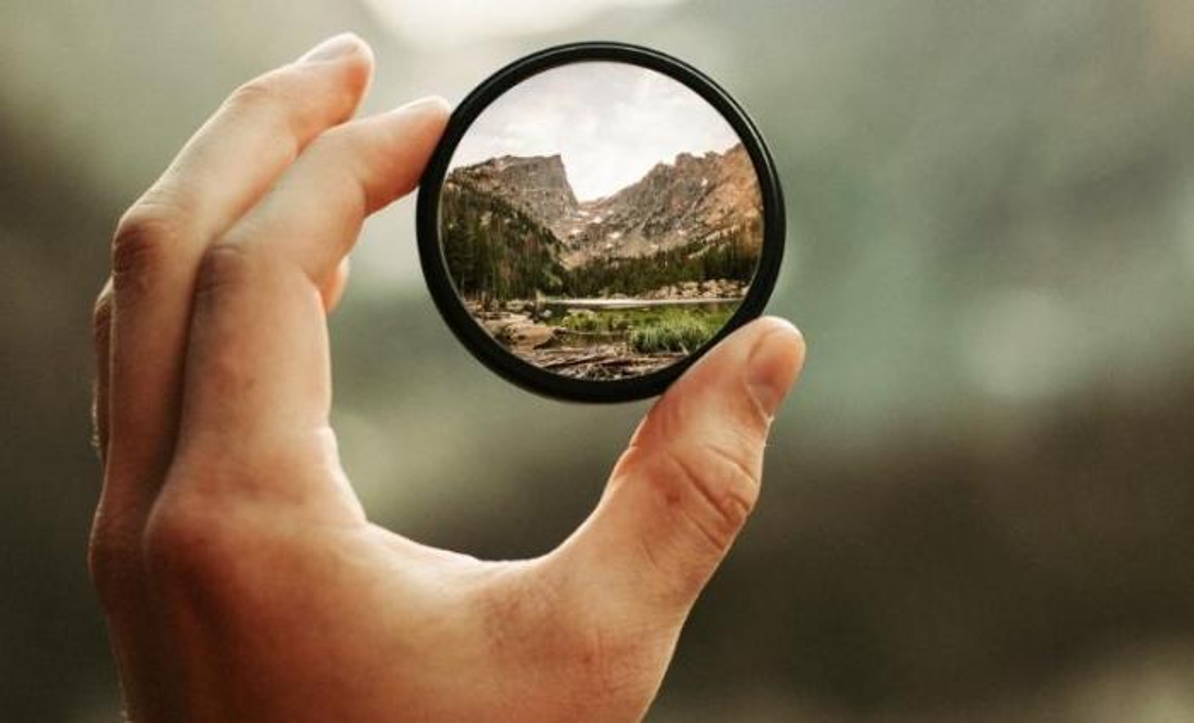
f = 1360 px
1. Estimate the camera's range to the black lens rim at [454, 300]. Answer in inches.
10.4 inches
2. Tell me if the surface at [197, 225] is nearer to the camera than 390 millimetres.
yes
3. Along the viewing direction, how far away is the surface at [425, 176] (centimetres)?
26.5 centimetres
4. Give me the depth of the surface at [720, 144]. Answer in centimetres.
26.7 centimetres
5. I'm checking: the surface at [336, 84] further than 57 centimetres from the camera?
no
